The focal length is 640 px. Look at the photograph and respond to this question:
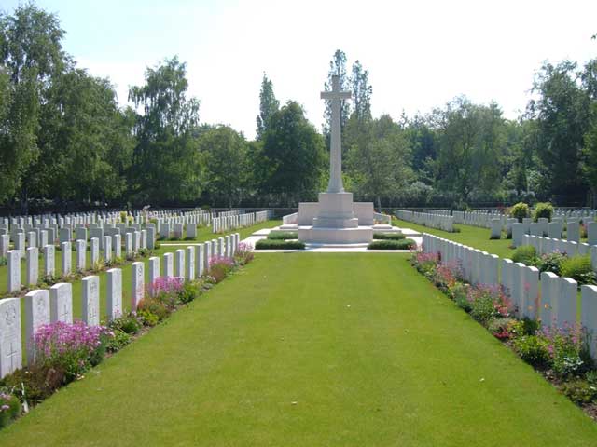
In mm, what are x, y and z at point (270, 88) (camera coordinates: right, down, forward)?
(-3472, -16564, 77562)

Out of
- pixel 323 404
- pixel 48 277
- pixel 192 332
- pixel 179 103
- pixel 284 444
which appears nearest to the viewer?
pixel 284 444

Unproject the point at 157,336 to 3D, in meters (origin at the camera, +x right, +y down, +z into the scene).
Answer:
(-1.94, 1.55, 8.72)

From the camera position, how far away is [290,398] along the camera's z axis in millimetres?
6062

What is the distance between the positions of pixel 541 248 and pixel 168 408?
12.7m

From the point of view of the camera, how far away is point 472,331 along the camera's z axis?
29.7ft

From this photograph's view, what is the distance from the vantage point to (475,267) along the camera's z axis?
12.2m

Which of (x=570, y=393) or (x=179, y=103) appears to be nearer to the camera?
(x=570, y=393)

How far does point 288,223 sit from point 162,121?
2044cm

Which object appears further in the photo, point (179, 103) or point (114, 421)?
point (179, 103)

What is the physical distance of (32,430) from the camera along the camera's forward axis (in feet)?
17.2

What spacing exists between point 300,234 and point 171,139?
2892 cm

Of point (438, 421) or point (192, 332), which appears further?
point (192, 332)

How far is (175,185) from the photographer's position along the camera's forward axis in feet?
172

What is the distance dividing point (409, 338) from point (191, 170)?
1807 inches

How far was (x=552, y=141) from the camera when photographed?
175ft

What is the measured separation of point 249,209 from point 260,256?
3841 cm

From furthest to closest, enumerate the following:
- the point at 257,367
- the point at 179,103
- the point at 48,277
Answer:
1. the point at 179,103
2. the point at 48,277
3. the point at 257,367

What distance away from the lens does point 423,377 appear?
6715mm

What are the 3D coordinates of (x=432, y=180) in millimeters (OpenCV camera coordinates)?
(15651, -5072, 74312)

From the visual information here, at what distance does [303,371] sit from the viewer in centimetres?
696

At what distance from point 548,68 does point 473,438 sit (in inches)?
2199

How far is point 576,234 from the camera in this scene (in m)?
20.3
